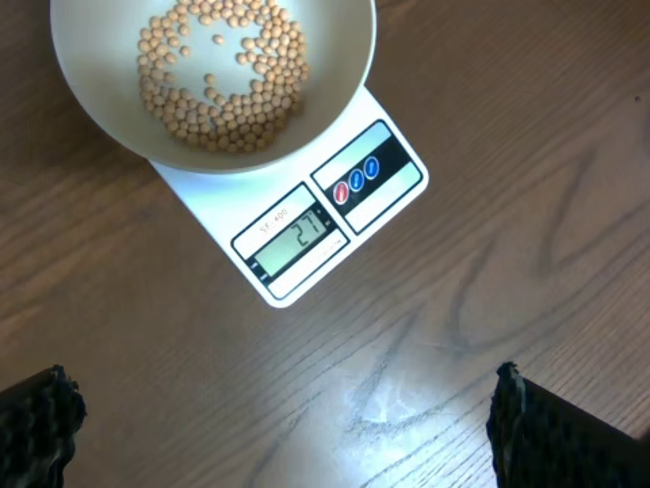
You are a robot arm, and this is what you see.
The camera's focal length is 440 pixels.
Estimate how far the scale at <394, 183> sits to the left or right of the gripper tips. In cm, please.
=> right by 7.7 centimetres
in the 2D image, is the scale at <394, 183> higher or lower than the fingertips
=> higher
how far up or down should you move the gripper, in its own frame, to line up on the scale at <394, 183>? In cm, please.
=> down by 2.9 centimetres
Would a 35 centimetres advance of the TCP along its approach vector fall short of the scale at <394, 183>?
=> no
